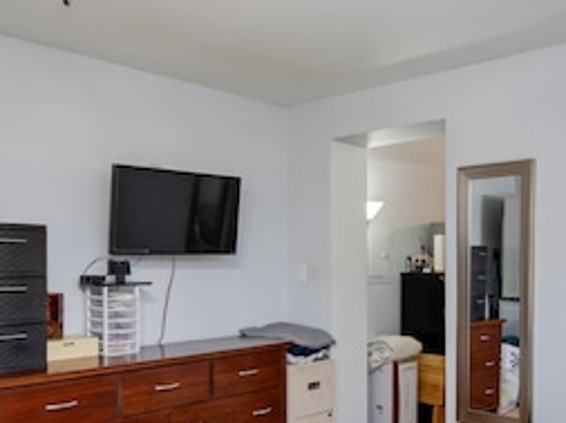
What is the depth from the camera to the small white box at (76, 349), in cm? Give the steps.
Opposite edges: (46, 351), (99, 347)
Physical size across the view: about 23.8 cm
Size in pixels = sqrt((99 - 46)^2 + (351 - 347)^2) = 53 px
Focal length: about 610 px
Depth = focal length * physical size / size in pixels = 610 * 23.8 / 53 = 273.9 cm
